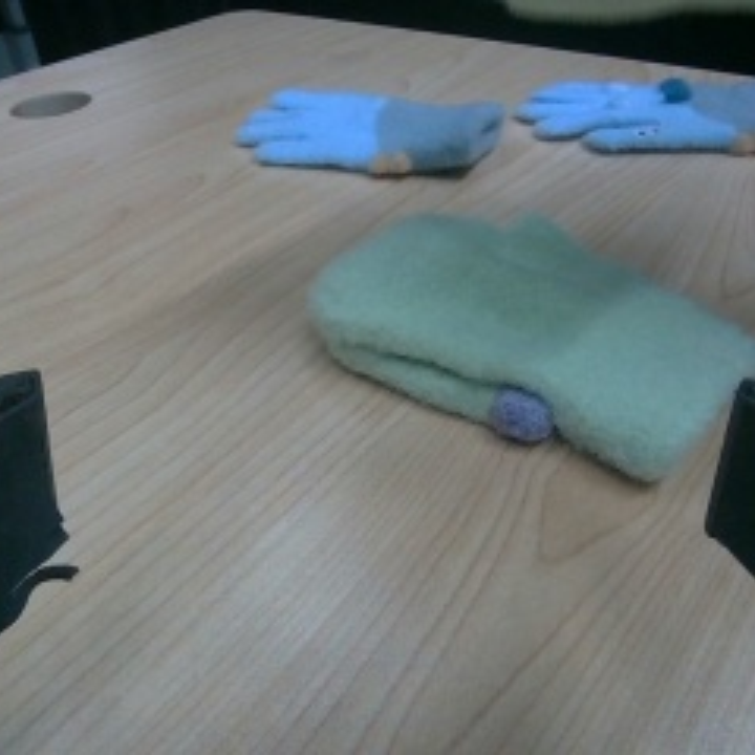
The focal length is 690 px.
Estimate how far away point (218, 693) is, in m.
0.130
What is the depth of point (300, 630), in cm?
13.9
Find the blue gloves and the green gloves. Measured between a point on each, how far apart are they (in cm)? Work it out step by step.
Blue gloves: pixel (375, 130), depth ≈ 32.4 cm
Green gloves: pixel (530, 338), depth ≈ 17.8 cm
Offset across the image ≈ 11.1 cm
Depth offset = 32.4 - 17.8 = 14.6 cm
Straight-line distance = √(offset across the image² + depth offset²) = √(11.1² + 14.6²) = 18.3 cm
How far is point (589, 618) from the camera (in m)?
0.137
